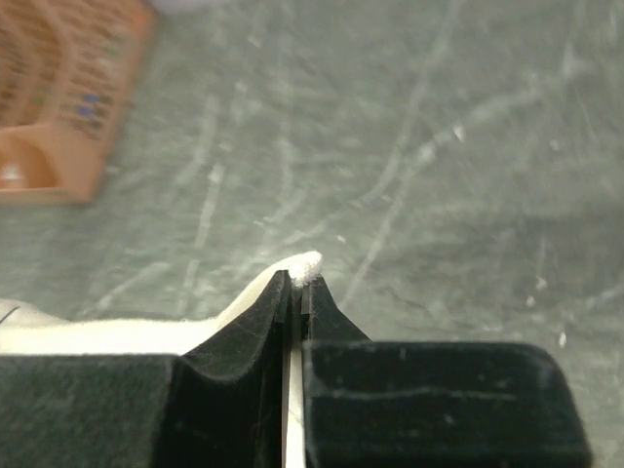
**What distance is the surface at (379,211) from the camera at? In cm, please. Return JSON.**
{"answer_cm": 37.7}

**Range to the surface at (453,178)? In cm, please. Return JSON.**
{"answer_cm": 36.0}

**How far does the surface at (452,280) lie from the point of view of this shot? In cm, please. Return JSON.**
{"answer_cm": 32.9}

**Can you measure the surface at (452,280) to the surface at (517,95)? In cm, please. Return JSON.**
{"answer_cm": 17.4}

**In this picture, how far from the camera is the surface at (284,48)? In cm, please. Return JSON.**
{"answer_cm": 50.9}

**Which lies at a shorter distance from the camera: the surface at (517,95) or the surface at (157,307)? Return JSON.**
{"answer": "surface at (517,95)"}

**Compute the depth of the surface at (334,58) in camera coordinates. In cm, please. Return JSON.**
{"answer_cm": 46.8}

